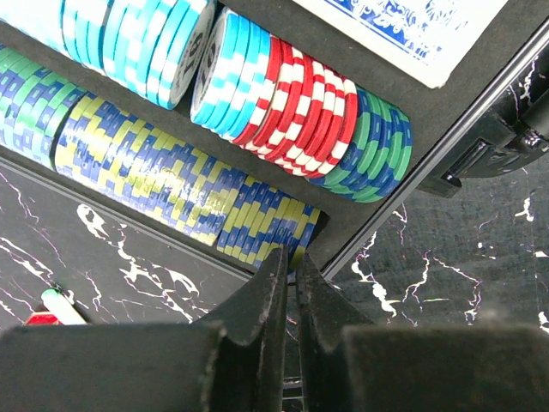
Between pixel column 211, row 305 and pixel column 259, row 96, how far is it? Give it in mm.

211

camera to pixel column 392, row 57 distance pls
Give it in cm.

10.7

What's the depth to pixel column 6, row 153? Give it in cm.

16.7

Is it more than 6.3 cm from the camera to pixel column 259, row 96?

Yes.

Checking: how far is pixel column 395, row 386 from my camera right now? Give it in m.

0.030

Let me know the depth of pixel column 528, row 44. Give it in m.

0.102

